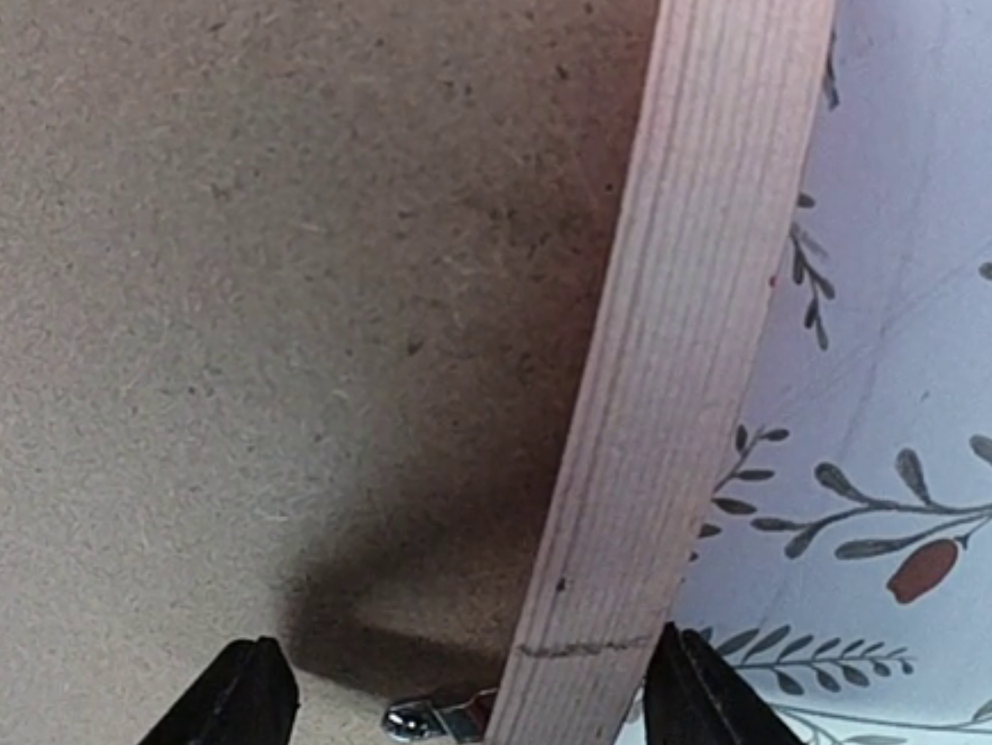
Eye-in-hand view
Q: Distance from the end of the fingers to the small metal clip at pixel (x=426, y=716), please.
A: The small metal clip at pixel (x=426, y=716) is 0.015 m away.
